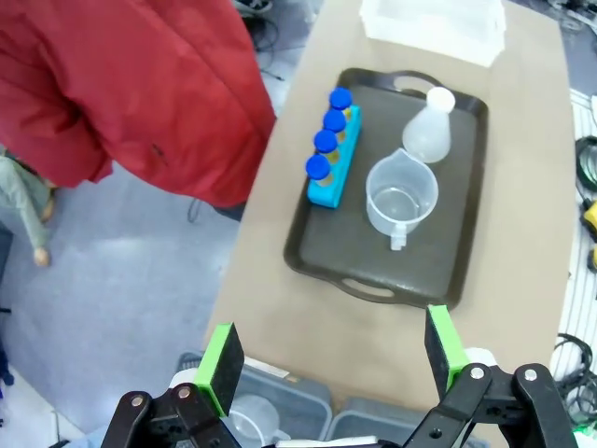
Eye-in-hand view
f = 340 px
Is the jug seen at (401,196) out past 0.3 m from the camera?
yes
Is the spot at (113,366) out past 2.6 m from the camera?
no
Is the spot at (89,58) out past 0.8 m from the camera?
no
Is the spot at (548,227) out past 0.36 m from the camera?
yes
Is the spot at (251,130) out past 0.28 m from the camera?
yes
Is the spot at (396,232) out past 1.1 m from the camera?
no
